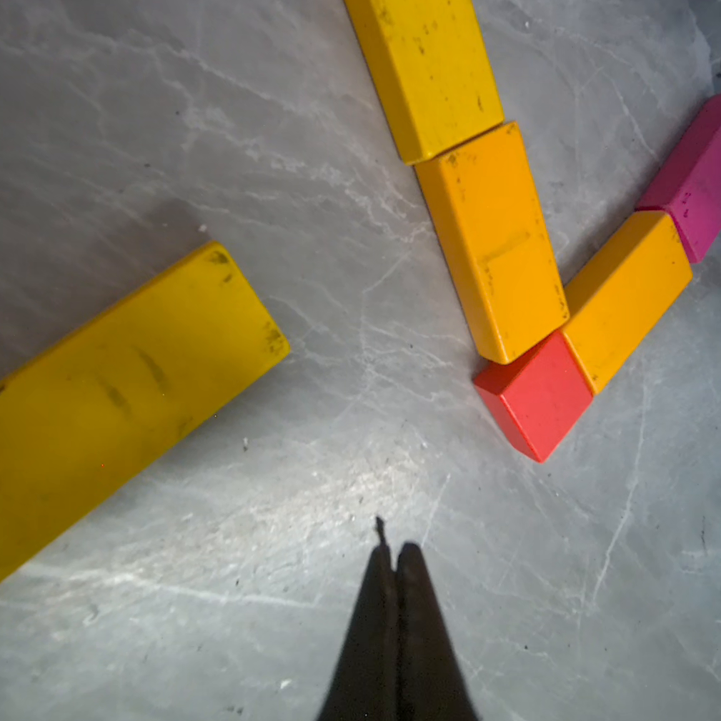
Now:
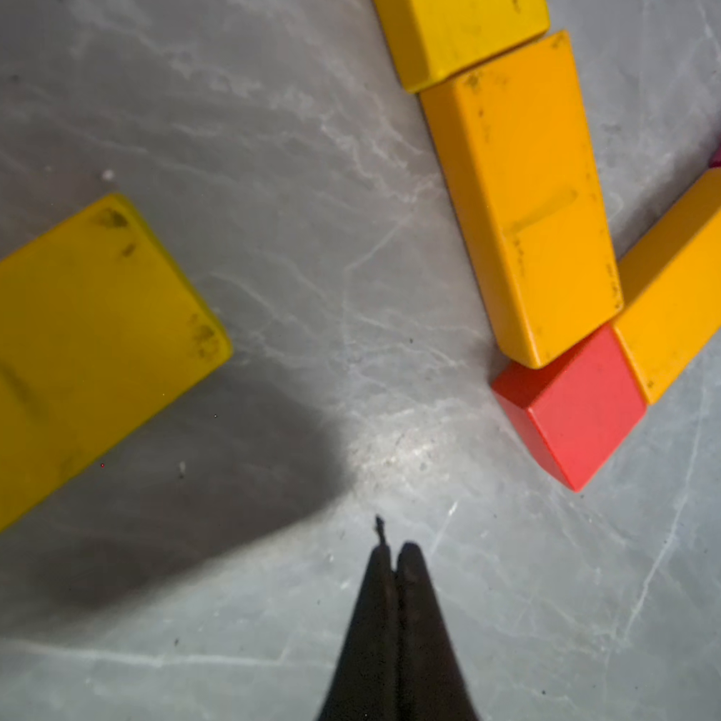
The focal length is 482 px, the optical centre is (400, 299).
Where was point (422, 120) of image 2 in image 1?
[416, 183]
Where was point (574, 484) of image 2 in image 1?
[539, 457]
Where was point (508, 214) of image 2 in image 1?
[480, 250]
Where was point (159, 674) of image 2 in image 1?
[224, 609]
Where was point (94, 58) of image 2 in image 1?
[197, 150]
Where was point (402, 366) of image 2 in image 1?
[405, 365]
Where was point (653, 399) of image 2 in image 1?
[598, 389]
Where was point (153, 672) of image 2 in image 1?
[220, 607]
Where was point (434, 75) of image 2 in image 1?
[425, 155]
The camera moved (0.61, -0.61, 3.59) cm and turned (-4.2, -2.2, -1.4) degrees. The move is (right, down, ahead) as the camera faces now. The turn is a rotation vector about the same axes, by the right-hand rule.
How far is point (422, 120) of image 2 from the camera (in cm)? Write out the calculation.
Same point in image 1: (416, 183)
Lens distortion: small, but non-square pixels can throw off triangulation
Depth by eye ≈ 10.2 cm
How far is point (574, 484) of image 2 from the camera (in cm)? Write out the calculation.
Same point in image 1: (539, 457)
Lens distortion: small, but non-square pixels can throw off triangulation
Depth by eye ≈ 12.1 cm
